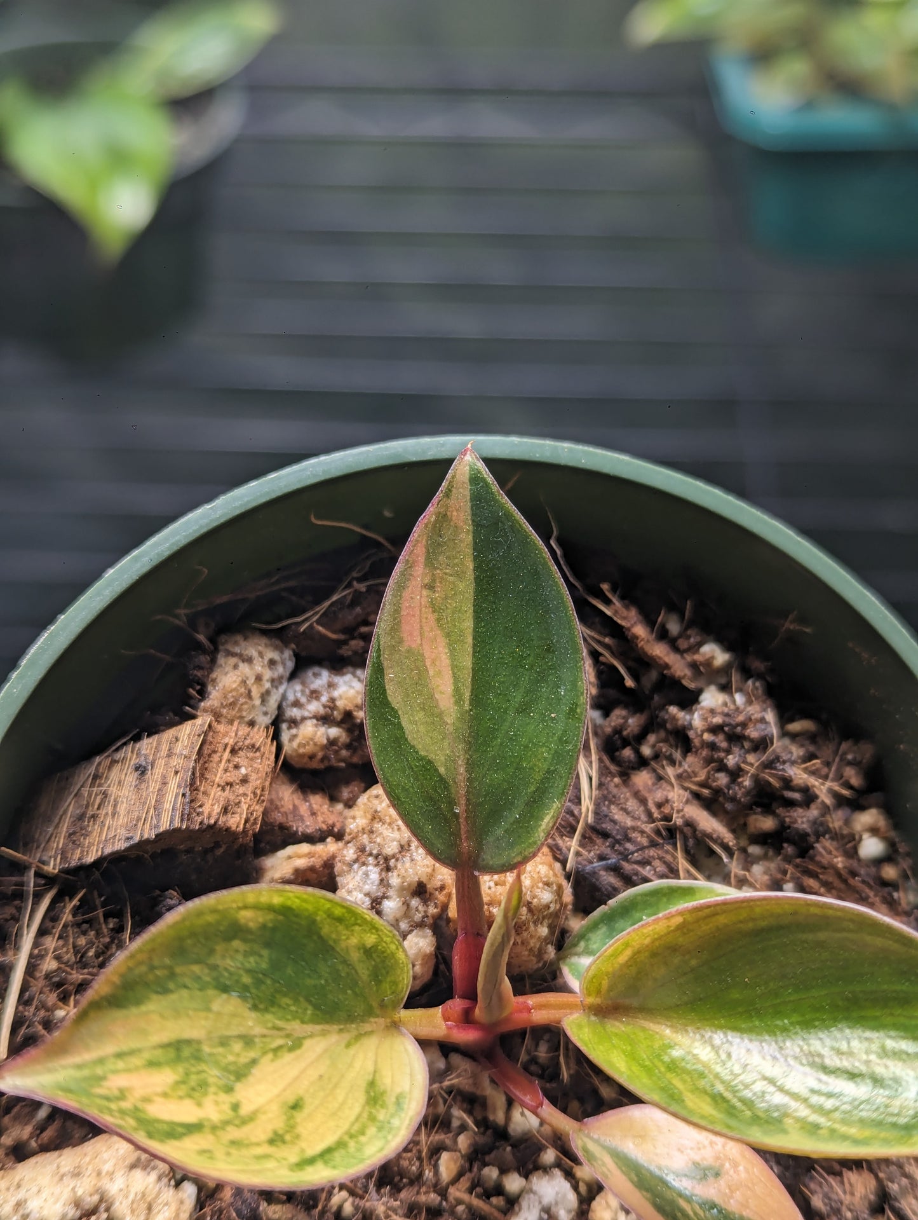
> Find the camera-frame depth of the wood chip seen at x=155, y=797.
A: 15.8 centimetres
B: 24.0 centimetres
A
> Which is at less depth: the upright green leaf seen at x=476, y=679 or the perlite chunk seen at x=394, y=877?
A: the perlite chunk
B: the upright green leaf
B
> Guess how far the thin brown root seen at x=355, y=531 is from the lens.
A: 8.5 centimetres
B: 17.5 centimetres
B
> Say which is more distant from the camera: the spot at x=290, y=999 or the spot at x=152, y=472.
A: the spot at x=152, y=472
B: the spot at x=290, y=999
A
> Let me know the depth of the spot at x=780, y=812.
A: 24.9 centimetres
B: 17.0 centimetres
B
